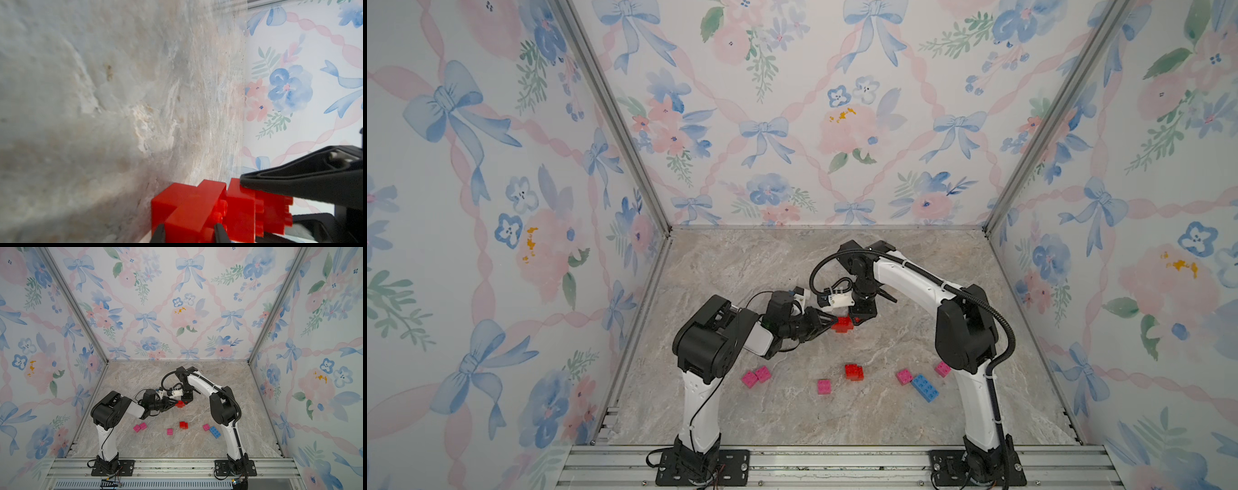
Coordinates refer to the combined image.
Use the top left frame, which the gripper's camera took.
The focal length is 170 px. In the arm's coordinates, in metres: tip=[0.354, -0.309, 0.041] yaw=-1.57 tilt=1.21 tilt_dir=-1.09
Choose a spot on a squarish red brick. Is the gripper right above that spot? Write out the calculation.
Squarish red brick: pixel (239, 210)
Spot straight below the gripper: (149, 220)
Gap right in the image: about 0.032 m
Gap up in the image: about 0.000 m
Image right, in the arm's axes = (cos(yaw), sin(yaw)) = (cos(-1.57), sin(-1.57)) = (0.001, -1.000)
Image up, in the arm's axes = (-sin(yaw), cos(yaw)) = (1.000, 0.001)
Move = gap right * image right + gap up * image up = 0.032 * (0.001, -1.000) + 0.000 * (1.000, 0.001) = (0.000, -0.032) m
New position = tip + move = (0.354, -0.309) + (0.000, -0.032) = (0.354, -0.341) m
Length of the move = sqrt(0.000^2 + (-0.032)^2) = 0.032 m
Lined up (within 0.02 m)? 0.032 >= 0.02, so no
